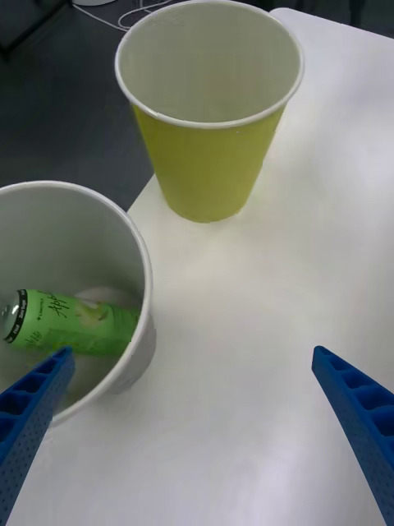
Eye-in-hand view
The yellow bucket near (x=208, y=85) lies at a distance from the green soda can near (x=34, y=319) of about 404 millimetres.
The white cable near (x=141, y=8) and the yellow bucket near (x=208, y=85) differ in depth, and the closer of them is the yellow bucket.
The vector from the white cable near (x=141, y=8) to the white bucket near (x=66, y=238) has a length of 2269 millimetres.
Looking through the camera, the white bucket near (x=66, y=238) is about 364 millimetres away.
